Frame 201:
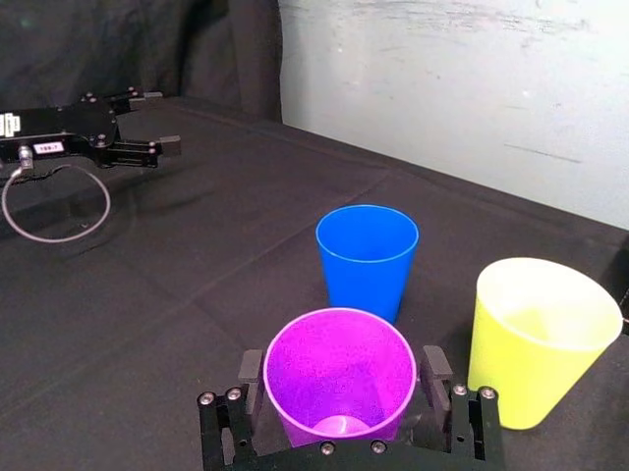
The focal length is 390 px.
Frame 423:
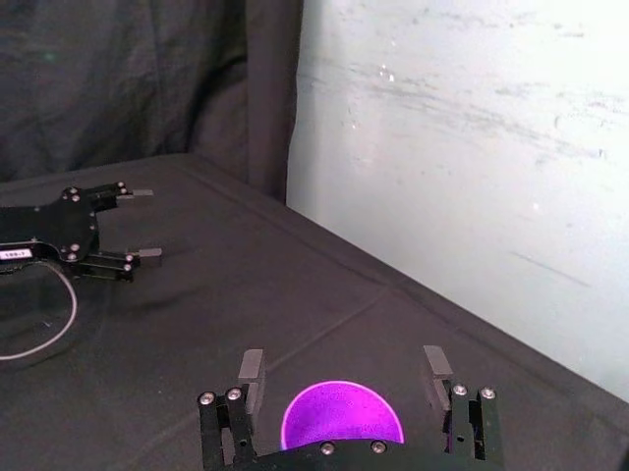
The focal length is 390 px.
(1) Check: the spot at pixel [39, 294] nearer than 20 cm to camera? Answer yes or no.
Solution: no
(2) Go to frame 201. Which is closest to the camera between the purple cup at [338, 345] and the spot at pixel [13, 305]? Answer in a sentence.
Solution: The purple cup at [338, 345] is closer to the camera.
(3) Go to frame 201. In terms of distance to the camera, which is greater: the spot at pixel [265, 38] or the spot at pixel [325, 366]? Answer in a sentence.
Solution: The spot at pixel [265, 38] is further.
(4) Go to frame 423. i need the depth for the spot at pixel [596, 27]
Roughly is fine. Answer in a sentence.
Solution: The camera is 47 cm from the spot at pixel [596, 27].
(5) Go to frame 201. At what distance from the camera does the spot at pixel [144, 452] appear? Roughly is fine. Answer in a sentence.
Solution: It's roughly 21 cm from the lens.
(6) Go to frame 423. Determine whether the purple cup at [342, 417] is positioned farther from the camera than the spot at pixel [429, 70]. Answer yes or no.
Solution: no
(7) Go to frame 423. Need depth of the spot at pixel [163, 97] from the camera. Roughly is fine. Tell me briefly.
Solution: Approximately 73 cm.
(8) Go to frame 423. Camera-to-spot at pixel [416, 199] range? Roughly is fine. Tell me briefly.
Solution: 76 cm or so.
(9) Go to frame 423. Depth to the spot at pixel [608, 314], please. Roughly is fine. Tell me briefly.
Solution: Close to 56 cm.
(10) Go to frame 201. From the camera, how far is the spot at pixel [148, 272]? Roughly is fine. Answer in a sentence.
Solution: I'd estimate 35 cm.
